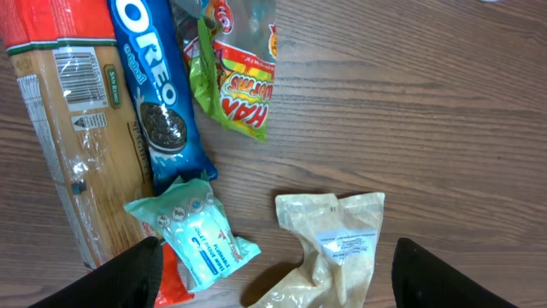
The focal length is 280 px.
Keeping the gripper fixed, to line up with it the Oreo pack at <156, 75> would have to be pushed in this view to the right.
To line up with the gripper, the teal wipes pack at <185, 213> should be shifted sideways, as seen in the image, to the right.
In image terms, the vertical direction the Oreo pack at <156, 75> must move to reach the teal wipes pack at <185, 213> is down.
